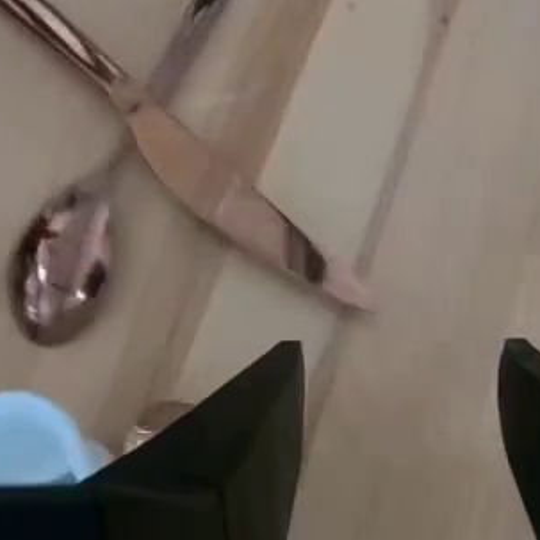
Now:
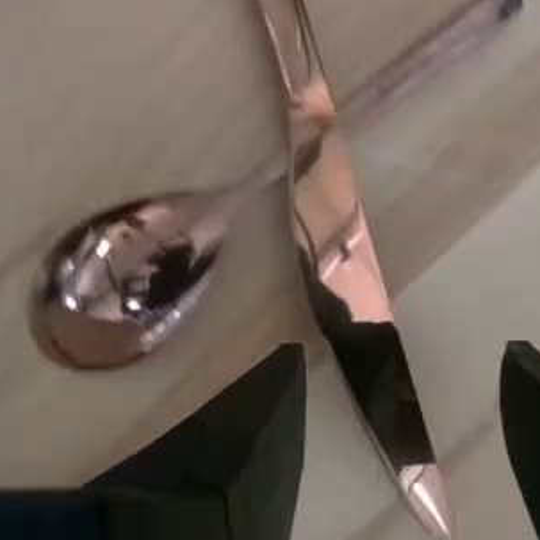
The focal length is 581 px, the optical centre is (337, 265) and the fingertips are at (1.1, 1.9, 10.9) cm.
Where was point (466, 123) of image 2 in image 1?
[244, 53]
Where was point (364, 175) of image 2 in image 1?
[192, 123]
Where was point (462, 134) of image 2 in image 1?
[247, 60]
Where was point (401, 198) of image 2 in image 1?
[226, 124]
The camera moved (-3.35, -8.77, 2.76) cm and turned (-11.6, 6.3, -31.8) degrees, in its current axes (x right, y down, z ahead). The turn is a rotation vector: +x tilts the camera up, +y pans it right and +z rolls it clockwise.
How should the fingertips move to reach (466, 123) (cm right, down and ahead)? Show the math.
In image 1: (244, 53)
Lens distortion: small
Without the rotation = (244, 53) rotated by (11.6, -6.3, 31.8) degrees = (344, -130)
Parallax in y = -130 - 123 = -253 px
Pixels from centre = -130 - 265 = -395 px
Depth = (focal length * move down - pixels from centre * move ahead) / parallax = (581 * (-8.77) - (-395) * 2.76) / (-253) = (-5095.37 - (-1090.2)) / (-253) = -4005.17 / (-253) = 15.8 cm
Right of the camera = (x - centre x) * depth / focal length = (466 - 337) * 15.8 / 581 = 3.5 cm
Down from the camera = (y - centre y) * depth / focal length = (123 - 265) * 15.8 / 581 = -3.9 cm
Offset = (right, down, depth) - fingertips = (3.5, -3.9, 15.8) - (1.1, 1.9, 10.9) = (2.4, -5.8, 4.9) cm
Would closing now pinch that exact spot? no
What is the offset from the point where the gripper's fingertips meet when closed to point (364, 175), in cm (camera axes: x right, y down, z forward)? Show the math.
In image 1: (192, 123)
Lens distortion: small
Without the rotation = (192, 123) rotated by (11.6, -6.3, 31.8) degrees = (253, -92)
Parallax in y = -92 - 175 = -267 px
Pixels from centre = -92 - 265 = -357 px
Depth = (focal length * move down - pixels from centre * move ahead) / parallax = (581 * (-8.77) - (-357) * 2.76) / (-267) = (-5095.37 - (-985.32)) / (-267) = -4110.05 / (-267) = 15.4 cm
Right of the camera = (x - centre x) * depth / focal length = (364 - 337) * 15.4 / 581 = 0.7 cm
Down from the camera = (y - centre y) * depth / focal length = (175 - 265) * 15.4 / 581 = -2.4 cm
Offset = (right, down, depth) - fingertips = (0.7, -2.4, 15.4) - (1.1, 1.9, 10.9) = (-0.4, -4.3, 4.5) cm
Would closing now pinch that exact spot? no
